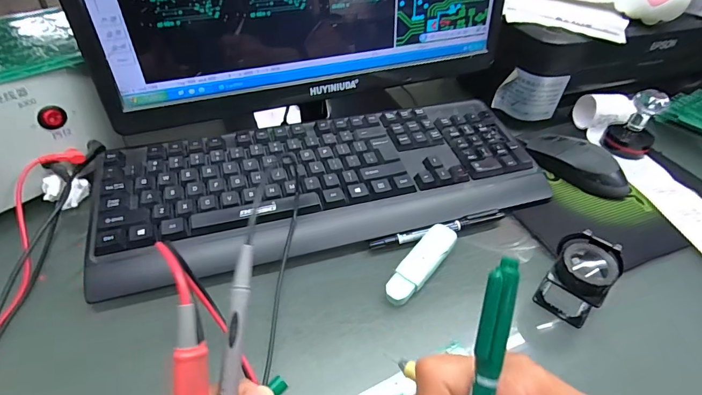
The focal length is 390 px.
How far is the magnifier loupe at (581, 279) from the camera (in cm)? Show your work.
Opposite edges: (600, 238), (560, 318)
Actual span ~ 7.4 cm
Span in pixels = sqrt((600 - 560)**2 + (318 - 238)**2) = 89 px
Distance from the camera = focal length * actual span / span in pixels = 390 * 7.4 / 89 = 32.4 cm
